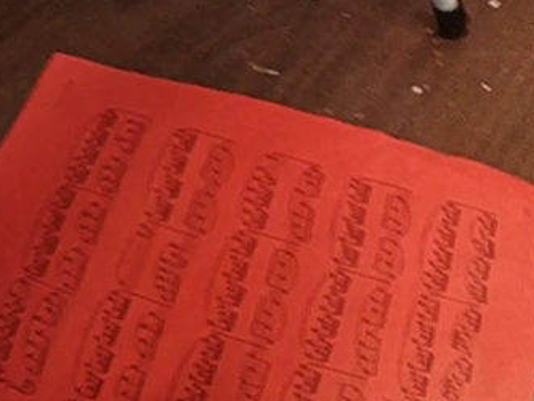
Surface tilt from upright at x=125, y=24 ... 90°
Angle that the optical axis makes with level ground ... 66°
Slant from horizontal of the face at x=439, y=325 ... 1°
